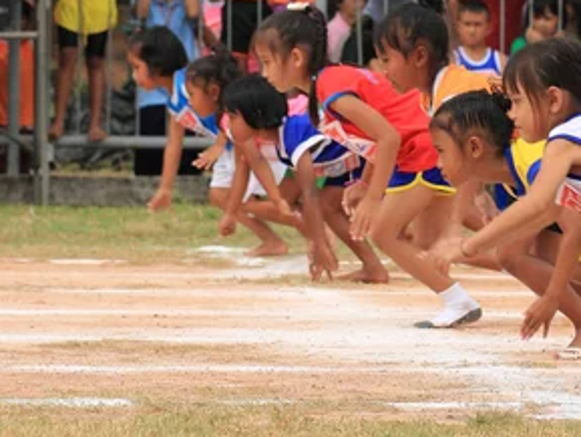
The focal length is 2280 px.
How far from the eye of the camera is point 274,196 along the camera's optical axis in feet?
40.2

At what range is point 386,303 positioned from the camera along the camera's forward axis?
10692 millimetres

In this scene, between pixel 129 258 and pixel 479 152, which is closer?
pixel 479 152

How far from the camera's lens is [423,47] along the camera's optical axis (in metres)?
10.2

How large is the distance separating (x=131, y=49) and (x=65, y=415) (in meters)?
7.23

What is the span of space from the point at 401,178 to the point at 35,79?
6.19 meters

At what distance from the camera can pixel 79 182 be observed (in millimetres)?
16241

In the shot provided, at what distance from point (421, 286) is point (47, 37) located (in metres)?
5.46

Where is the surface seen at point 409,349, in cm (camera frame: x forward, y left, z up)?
(874, -45, -50)

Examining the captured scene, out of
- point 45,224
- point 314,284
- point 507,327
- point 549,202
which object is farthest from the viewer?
point 45,224

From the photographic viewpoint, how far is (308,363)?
26.7ft

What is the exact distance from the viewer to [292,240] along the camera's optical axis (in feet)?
46.8

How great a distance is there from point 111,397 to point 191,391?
0.29m

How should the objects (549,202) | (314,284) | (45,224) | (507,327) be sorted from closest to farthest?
(549,202), (507,327), (314,284), (45,224)

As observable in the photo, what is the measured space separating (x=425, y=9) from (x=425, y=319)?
4.73ft

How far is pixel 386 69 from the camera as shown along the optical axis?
1040 cm

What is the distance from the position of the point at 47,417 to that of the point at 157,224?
7947 mm

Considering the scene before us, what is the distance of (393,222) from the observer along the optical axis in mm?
10420

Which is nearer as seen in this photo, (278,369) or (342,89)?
(278,369)

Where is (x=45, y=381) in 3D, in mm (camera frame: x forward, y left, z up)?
(7568, 809, -537)

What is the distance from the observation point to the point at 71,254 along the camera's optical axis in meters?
12.9

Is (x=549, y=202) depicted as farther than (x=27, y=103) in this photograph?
No

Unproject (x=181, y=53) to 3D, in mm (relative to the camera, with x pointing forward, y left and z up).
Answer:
(13524, 643, 977)
